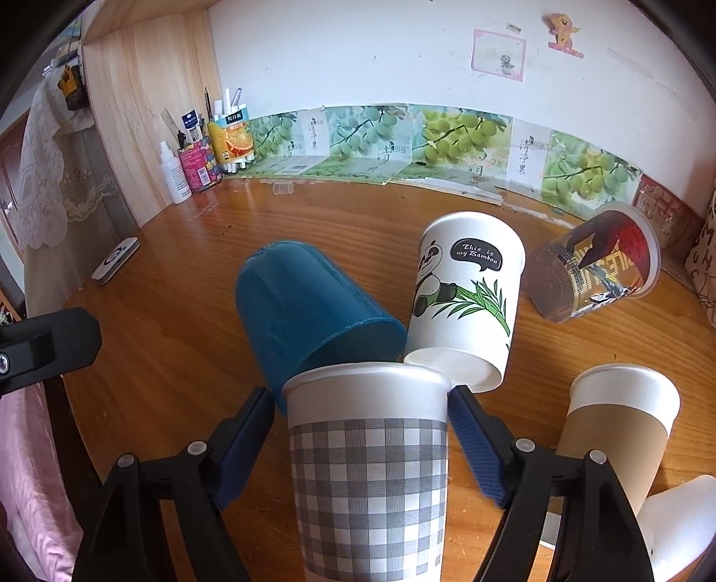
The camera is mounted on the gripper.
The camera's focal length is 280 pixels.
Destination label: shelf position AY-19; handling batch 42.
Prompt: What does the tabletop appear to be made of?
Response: Wood

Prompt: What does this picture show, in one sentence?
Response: The picture shows a gripper at a wooden table holding or closing around one of several assorted cups.

Prompt: How far away does the panda cup seen at (466, 300) sit from the point where this was shot?
Response: That's 12.0 cm.

Prompt: Tell me the distance between the panda cup seen at (466, 300) and the checked cup seen at (369, 466).
Response: Roughly 8.3 cm in a straight line.

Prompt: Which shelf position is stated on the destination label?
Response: AY-19

Prompt: How far apart are the spot at (409, 456) and the spot at (150, 392) in real space, point to point?
Response: About 19.8 cm.

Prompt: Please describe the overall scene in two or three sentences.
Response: Several cups of different designs stand or lie on a wooden tabletop, with the dark jaws of a gripper positioned around one of them. Behind them, a strip of panels printted with green fruit runs along the base of a white wall. Pens, a white bottle and colourful containers are gathered towards the left at the back.

